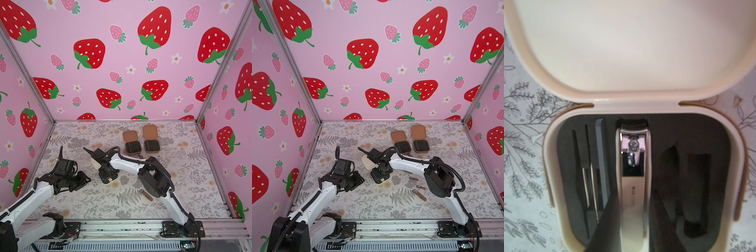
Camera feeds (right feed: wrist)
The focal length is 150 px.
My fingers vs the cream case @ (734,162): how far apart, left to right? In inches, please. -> right by 2.4
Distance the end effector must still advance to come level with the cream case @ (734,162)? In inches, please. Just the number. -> 0.3
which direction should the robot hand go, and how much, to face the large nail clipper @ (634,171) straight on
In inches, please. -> left by 0.0, up by 0.9
